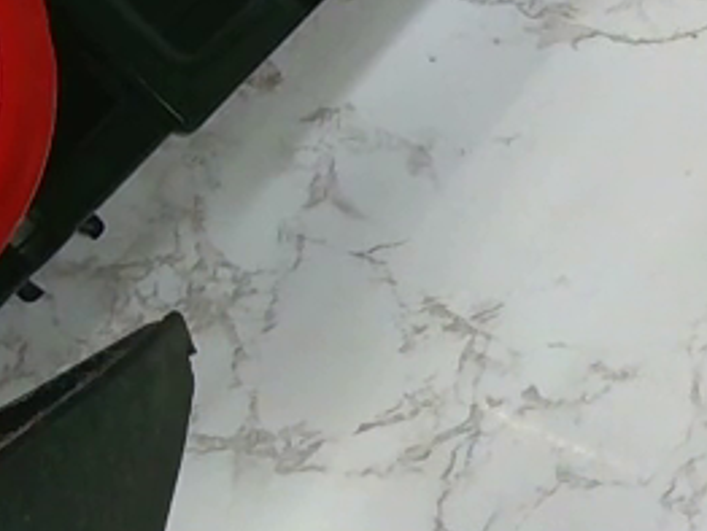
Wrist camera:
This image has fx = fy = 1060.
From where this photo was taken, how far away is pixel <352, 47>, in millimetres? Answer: 279 mm
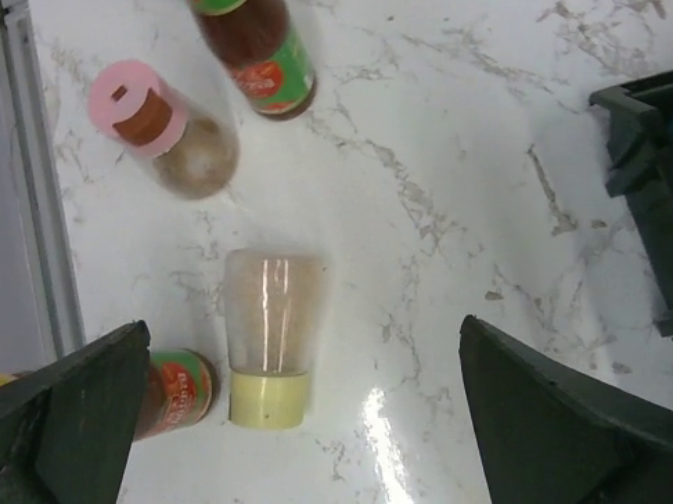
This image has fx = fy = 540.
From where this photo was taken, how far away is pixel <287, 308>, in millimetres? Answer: 330 mm
